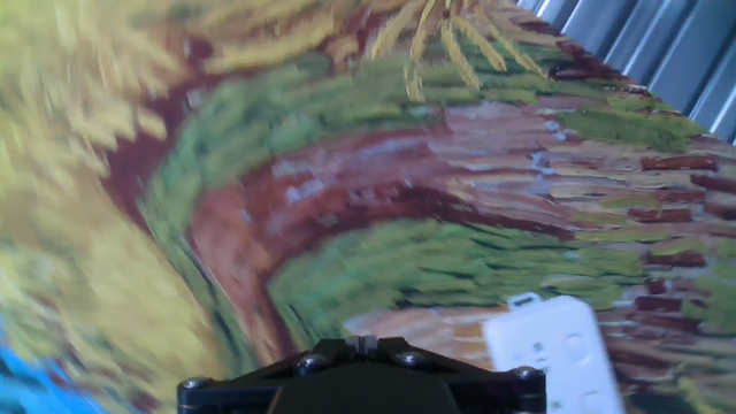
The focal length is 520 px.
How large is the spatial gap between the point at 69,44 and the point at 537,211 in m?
0.378

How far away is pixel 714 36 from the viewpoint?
0.401 metres

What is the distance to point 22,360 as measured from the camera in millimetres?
391

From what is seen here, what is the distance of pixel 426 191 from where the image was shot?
0.395 meters

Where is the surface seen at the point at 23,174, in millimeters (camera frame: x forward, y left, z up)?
(394, 262, 21)

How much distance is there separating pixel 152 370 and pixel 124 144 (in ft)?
0.563

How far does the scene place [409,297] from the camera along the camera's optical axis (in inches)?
15.48

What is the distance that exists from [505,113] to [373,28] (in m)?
0.120

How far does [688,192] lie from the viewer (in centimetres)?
39.6

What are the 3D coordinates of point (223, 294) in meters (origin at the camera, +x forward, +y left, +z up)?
(0.393, 0.111, -0.070)

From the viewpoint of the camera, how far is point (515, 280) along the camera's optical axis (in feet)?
1.291

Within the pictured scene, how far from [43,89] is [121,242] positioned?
0.428ft

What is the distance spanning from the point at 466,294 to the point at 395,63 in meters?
0.184

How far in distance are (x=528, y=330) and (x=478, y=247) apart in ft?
0.225

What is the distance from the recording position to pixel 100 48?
1.302 feet

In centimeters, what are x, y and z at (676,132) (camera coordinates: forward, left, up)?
(39.8, -23.3, 5.3)

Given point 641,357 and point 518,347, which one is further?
point 641,357

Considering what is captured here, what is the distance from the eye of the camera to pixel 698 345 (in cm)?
39.2

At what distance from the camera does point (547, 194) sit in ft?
1.297

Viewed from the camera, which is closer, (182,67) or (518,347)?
(518,347)

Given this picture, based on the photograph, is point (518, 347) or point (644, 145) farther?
point (644, 145)
